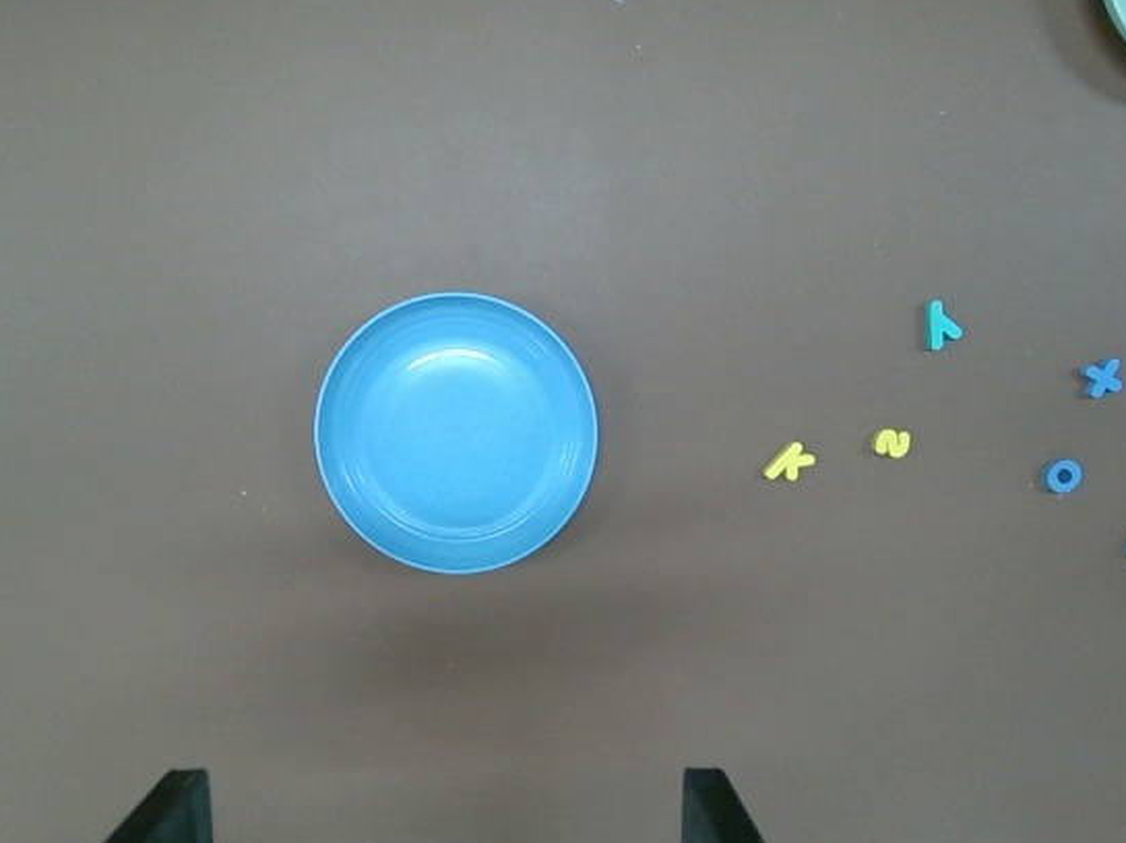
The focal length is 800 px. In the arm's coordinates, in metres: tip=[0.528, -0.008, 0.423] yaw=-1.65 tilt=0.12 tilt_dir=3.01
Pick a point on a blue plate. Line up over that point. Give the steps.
Blue plate: pixel (457, 434)
Where the gripper would land: (489, 447)
Gap right in the picture ~ -0.023 m
Gap up in the picture ~ 0.009 m
Picture right, in the arm's axes = (cos(yaw), sin(yaw)) = (cos(-1.65), sin(-1.65)) = (-0.079, -0.997)
Picture up, in the arm's axes = (-sin(yaw), cos(yaw)) = (0.997, -0.079)
Move = gap right * picture right + gap up * picture up = -0.023 * (-0.079, -0.997) + 0.009 * (0.997, -0.079) = (0.011, 0.022) m
Goal = tip + move = (0.528, -0.008) + (0.011, 0.022) = (0.539, 0.014) m
Length of the move = sqrt(0.011**2 + 0.022**2) = 0.025 m
Lined up before the move (within 0.02 m)? 0.025 >= 0.02, so no
